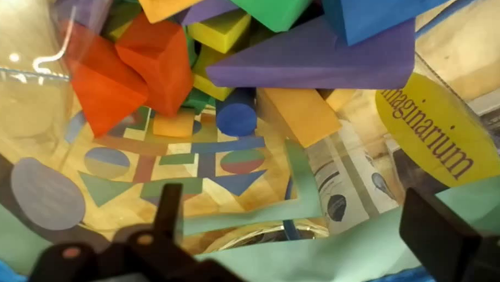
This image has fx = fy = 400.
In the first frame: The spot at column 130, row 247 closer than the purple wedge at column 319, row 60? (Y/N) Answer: Y.
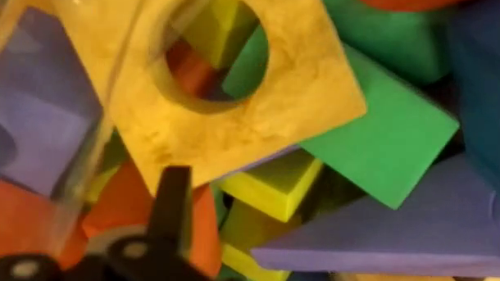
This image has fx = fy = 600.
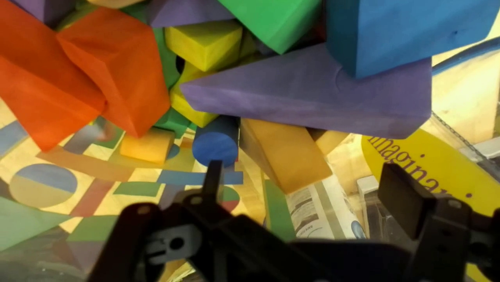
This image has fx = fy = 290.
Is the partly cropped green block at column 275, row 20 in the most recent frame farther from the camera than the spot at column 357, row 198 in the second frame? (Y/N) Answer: N.
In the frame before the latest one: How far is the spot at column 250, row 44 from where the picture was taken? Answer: 207 millimetres.
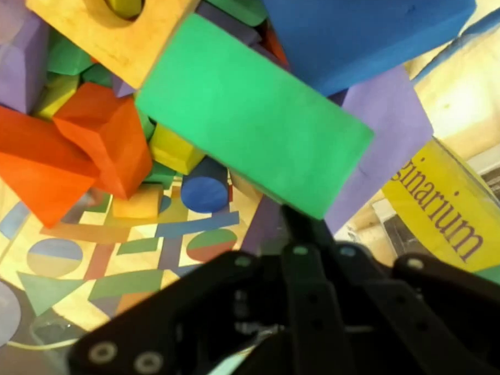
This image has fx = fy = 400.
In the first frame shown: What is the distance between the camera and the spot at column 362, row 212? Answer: 380 millimetres.
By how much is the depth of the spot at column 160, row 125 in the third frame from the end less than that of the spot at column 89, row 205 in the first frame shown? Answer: 80 millimetres.
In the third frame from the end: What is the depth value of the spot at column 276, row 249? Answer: 247 millimetres.
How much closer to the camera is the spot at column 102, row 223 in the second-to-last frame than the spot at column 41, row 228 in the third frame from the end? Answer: 48 millimetres.
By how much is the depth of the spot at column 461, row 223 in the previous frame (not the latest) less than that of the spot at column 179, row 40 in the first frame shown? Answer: 196 millimetres.
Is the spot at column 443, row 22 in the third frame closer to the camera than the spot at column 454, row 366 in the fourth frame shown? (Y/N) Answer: N.
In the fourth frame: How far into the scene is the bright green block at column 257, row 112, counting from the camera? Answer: 145 millimetres.
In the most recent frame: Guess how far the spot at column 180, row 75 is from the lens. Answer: 143 millimetres.
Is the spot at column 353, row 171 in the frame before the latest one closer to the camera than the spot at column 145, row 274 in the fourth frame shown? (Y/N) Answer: N.
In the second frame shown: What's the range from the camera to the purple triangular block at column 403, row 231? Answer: 240 millimetres.
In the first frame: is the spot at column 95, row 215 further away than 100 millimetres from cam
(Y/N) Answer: Y.
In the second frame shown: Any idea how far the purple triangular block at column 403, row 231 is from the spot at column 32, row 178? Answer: 145 millimetres.
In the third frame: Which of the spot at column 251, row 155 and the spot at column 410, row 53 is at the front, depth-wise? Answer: The spot at column 410, row 53.
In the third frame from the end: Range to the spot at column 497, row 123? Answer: 198 millimetres.
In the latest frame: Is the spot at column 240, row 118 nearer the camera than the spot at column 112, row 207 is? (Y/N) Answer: Y.
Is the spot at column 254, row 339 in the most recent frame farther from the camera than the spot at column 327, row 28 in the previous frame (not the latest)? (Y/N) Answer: N.
